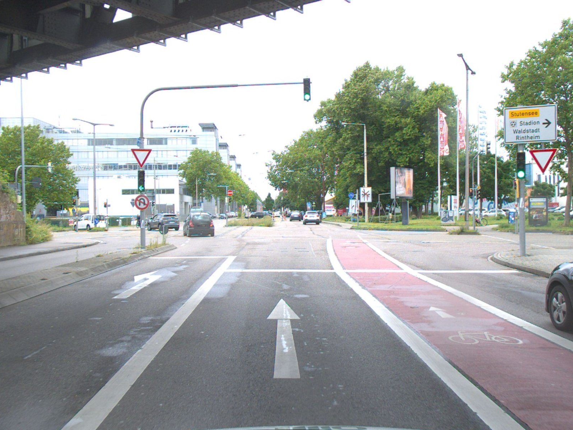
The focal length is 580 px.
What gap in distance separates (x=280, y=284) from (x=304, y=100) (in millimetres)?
10951

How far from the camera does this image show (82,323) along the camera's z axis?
8.33m

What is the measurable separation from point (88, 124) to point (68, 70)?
4335 cm

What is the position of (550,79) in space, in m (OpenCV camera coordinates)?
(17.60, -8.62, 38.30)

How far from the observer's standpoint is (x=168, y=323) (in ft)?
27.4

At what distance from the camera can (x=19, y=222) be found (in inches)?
1167

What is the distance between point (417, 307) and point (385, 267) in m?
6.68

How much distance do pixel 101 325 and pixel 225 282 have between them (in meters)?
5.09

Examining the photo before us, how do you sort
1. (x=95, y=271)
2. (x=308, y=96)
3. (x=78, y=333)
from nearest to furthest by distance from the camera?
1. (x=78, y=333)
2. (x=95, y=271)
3. (x=308, y=96)

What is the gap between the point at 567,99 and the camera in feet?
135

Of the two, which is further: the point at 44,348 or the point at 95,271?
the point at 95,271

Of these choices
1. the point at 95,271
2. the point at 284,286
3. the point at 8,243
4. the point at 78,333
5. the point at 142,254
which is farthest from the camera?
the point at 8,243

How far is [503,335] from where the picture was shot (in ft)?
24.8

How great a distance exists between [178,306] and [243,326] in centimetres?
226

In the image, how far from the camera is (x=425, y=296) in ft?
35.5

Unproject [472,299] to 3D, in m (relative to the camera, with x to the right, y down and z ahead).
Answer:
(3.40, 1.47, 10.53)

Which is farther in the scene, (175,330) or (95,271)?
(95,271)

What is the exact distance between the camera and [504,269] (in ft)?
51.9

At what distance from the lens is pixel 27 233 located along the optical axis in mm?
30757

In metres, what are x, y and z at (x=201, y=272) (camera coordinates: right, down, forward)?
(-2.27, 1.45, 15.39)

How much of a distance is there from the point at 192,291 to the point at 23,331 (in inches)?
162

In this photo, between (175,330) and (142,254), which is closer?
(175,330)

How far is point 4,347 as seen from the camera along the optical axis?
7014 millimetres
